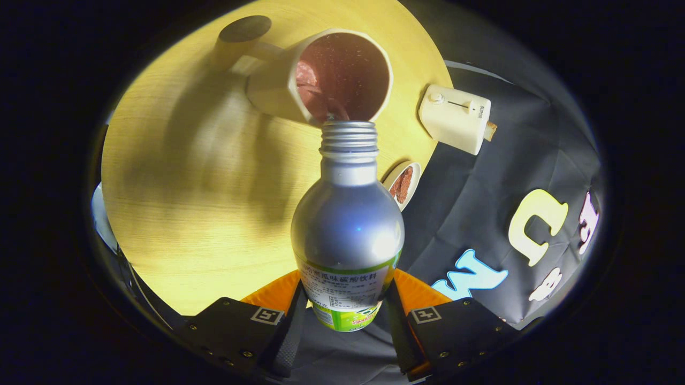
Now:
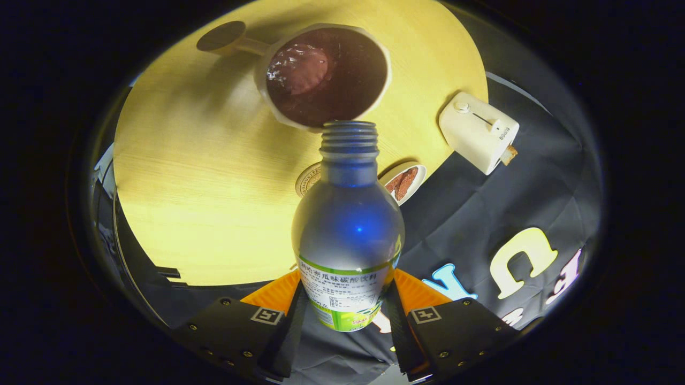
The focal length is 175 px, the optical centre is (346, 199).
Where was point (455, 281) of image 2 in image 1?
[480, 264]
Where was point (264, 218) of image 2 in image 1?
[282, 247]
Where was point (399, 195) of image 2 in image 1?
[401, 198]
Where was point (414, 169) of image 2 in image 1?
[409, 168]
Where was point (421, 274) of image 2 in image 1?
[444, 267]
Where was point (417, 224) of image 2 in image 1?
[424, 223]
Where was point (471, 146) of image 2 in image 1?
[454, 132]
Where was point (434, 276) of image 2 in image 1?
[458, 265]
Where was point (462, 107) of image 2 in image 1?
[437, 98]
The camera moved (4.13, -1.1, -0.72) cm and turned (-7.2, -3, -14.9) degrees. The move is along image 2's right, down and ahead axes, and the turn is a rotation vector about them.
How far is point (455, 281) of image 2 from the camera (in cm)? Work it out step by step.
Match in image 1: (480, 264)
Lens distortion: too large to triangulate
Depth by eye: about 53.4 cm
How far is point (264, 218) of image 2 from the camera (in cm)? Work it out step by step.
Match in image 1: (282, 247)
Lens distortion: too large to triangulate
Depth by eye: about 30.2 cm
